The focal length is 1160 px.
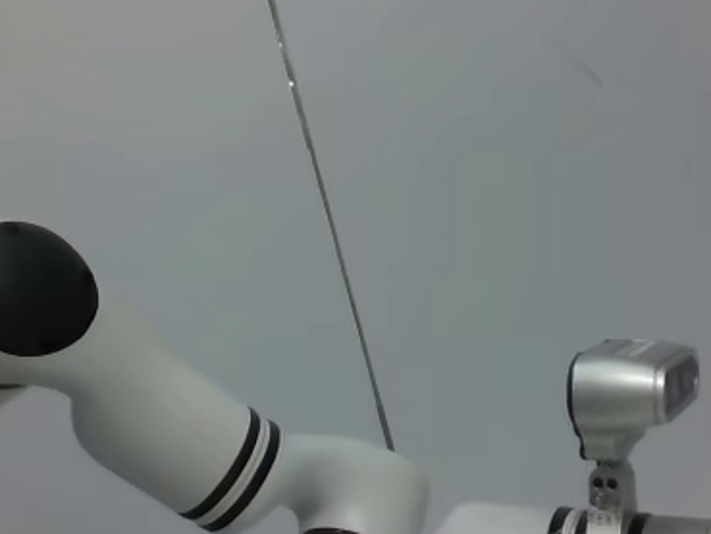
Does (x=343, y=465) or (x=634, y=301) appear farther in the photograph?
(x=634, y=301)

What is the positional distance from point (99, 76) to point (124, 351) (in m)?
0.42

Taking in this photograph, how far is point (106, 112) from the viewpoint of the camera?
88.2cm

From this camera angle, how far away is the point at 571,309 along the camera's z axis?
3.052 ft

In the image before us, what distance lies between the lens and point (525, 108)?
0.94 meters

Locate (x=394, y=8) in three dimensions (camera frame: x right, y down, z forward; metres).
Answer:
(0.031, -0.206, 0.929)

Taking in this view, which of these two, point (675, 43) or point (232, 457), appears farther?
point (675, 43)

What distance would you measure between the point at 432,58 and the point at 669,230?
9.41 inches

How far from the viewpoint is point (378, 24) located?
0.93 meters

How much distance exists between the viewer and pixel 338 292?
35.43 inches

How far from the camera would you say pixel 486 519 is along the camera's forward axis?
0.53 meters

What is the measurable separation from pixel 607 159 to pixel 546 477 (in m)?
0.26

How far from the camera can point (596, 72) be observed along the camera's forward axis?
0.95 m

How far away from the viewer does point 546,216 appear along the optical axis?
0.93 meters

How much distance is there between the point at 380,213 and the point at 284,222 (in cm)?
7.6

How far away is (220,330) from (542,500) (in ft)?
0.93

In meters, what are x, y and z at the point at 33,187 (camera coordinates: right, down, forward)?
(-0.236, -0.058, 0.866)

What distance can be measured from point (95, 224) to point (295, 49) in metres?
0.21

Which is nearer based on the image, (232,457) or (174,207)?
(232,457)

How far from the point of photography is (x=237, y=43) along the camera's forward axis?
904 mm

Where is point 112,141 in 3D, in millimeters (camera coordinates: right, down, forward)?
(-182, -94, 880)
